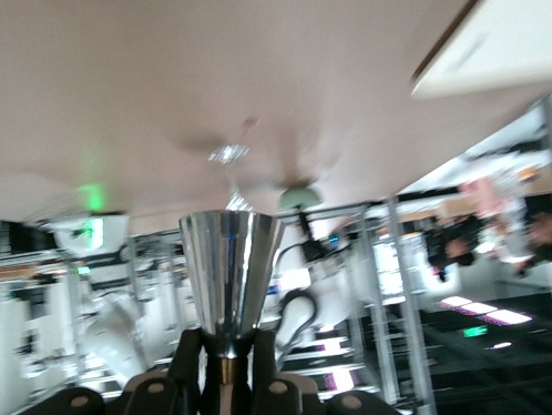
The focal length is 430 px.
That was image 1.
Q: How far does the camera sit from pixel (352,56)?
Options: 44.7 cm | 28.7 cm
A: 44.7 cm
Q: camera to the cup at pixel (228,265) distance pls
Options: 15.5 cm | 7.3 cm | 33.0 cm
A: 15.5 cm
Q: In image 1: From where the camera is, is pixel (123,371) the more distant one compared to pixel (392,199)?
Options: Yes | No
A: No
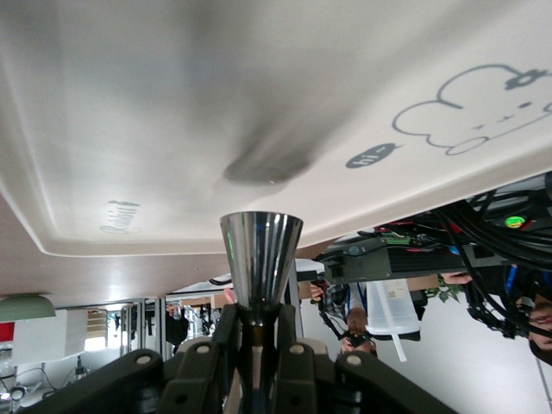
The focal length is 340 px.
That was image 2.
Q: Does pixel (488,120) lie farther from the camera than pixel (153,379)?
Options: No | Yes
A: Yes
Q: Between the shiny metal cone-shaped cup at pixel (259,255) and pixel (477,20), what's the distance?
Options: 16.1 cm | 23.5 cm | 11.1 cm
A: 11.1 cm
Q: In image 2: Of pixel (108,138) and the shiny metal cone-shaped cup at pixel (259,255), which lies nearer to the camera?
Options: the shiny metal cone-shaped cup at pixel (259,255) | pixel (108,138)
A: pixel (108,138)
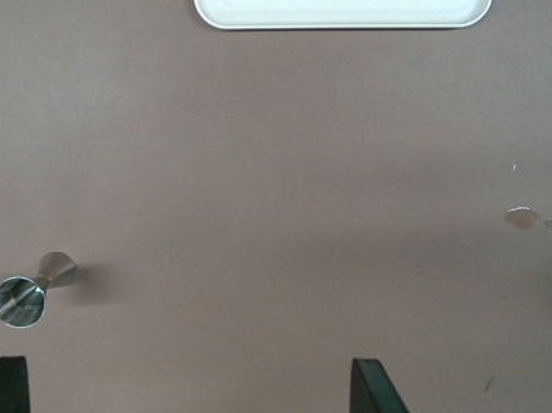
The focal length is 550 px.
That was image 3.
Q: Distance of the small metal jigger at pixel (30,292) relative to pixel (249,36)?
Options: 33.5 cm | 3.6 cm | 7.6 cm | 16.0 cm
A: 33.5 cm
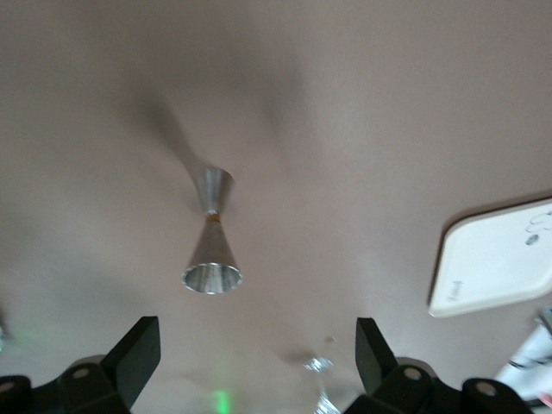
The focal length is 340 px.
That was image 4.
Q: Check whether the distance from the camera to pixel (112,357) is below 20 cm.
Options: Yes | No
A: Yes
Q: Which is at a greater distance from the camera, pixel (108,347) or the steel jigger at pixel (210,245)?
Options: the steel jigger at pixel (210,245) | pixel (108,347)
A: pixel (108,347)
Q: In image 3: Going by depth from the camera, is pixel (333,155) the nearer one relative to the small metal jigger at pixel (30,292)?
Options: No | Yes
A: No
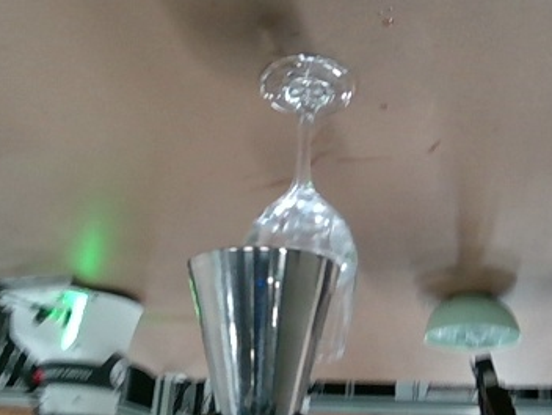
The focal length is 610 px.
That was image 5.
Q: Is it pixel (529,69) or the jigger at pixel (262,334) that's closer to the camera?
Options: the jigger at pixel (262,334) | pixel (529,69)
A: the jigger at pixel (262,334)
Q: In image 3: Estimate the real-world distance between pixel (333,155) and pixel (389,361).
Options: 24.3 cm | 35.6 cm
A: 24.3 cm
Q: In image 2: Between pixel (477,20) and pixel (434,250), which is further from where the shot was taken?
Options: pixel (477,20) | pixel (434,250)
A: pixel (434,250)
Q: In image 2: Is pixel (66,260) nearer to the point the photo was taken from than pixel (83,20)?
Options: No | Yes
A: No
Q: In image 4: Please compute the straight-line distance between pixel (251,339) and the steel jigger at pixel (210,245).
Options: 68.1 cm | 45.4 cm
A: 45.4 cm
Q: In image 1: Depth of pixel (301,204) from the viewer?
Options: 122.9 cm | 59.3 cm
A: 122.9 cm
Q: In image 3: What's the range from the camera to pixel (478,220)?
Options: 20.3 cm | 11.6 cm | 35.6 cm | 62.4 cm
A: 62.4 cm
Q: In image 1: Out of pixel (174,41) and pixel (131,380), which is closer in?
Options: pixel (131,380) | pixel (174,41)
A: pixel (131,380)
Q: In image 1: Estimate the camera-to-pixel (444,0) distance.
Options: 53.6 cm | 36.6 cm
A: 36.6 cm
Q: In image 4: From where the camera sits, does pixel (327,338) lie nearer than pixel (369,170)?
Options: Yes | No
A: No
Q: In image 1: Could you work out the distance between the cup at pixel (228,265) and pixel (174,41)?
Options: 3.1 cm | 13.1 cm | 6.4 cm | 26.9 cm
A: 26.9 cm
